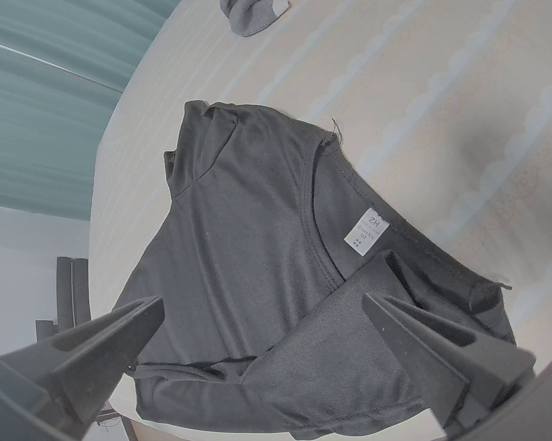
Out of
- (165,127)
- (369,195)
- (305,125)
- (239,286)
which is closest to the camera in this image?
(369,195)

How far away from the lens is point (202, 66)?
0.349 metres

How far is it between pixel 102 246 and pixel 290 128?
80.4cm

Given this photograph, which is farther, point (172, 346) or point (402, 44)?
point (172, 346)

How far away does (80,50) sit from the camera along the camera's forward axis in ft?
2.477

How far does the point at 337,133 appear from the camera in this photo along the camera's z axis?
184 mm

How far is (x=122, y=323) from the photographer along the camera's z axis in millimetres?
62

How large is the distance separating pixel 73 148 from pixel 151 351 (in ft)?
6.147

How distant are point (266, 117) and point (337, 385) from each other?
0.254 meters

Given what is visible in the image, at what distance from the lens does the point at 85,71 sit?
87.7cm

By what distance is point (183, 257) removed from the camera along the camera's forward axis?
29.5cm

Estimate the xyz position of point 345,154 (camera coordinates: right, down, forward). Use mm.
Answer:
(61, -56, 179)

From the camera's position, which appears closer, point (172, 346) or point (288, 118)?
point (288, 118)

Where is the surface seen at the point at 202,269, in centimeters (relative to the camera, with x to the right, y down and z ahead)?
(-9.0, 6.2, 26.1)

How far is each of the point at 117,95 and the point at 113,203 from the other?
1104 mm

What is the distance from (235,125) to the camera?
0.252 m

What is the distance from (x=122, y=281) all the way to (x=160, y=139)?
14.69 inches

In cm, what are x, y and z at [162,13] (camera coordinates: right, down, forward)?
(-65.6, -120.3, 82.5)

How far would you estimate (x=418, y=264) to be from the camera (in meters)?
0.137

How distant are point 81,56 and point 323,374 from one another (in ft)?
5.805

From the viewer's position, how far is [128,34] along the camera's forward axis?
0.830 metres

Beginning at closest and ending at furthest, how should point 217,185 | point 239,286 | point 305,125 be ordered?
point 305,125 < point 239,286 < point 217,185

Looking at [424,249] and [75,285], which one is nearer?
[424,249]
